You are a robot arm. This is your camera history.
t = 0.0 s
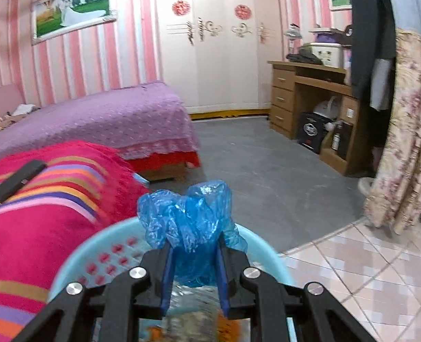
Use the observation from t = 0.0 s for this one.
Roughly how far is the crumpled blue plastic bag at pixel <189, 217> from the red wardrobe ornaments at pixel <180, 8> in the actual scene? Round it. About 2.6 m.
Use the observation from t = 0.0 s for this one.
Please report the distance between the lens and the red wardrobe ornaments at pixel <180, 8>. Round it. About 1.9 m.
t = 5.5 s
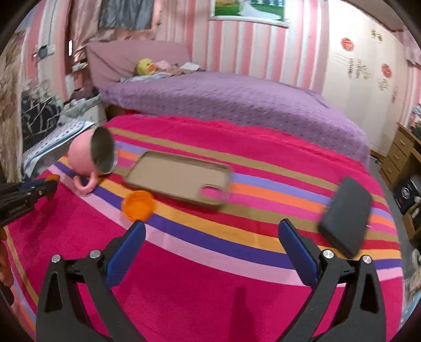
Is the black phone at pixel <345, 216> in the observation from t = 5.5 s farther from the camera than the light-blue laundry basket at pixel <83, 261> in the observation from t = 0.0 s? No.
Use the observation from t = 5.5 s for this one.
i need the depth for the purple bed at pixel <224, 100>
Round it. About 0.8 m.
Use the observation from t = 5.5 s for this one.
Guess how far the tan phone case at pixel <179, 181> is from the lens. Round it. About 0.2 m.
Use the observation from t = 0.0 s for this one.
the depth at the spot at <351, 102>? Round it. About 1.1 m.
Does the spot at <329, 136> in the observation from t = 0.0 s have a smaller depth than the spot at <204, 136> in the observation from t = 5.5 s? No.
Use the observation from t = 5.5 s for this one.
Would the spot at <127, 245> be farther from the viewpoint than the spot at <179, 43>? No.
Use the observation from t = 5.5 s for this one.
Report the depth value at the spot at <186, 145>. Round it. About 0.3 m.
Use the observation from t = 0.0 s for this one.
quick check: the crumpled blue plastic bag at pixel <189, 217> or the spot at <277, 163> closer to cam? The crumpled blue plastic bag at pixel <189, 217>.
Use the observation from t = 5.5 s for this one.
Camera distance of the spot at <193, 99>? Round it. About 0.9 m.
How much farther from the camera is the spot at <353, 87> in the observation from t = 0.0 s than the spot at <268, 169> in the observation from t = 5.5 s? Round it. 0.7 m.
